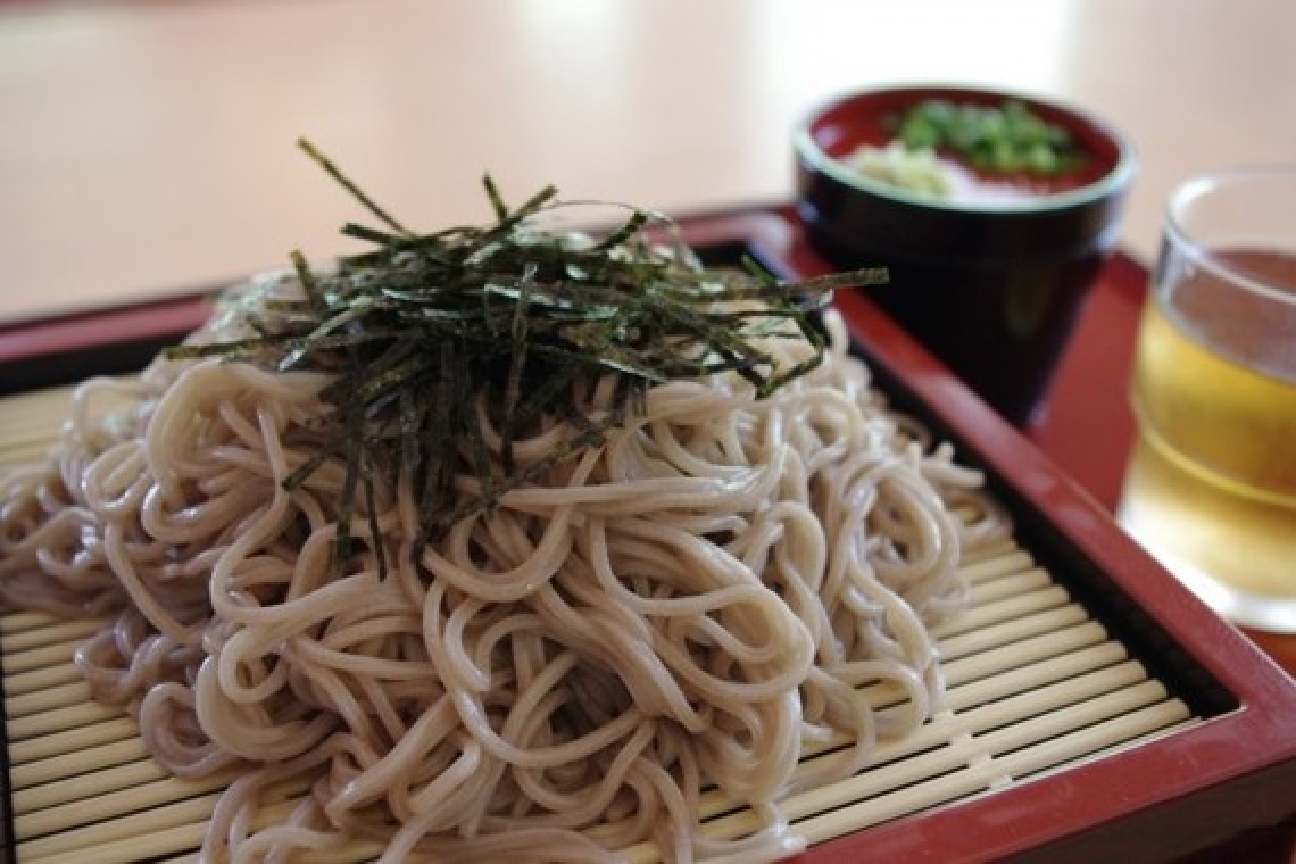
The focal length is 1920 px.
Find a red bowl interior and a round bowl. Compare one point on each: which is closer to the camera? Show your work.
Red bowl interior: at (892, 103), depth ~ 50.7 cm
Round bowl: at (967, 237), depth ~ 44.5 cm
Compare the depths: 44.5 < 50.7
Closer: round bowl
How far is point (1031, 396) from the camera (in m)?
0.47
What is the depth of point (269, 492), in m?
0.37
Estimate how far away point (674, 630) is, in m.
0.36
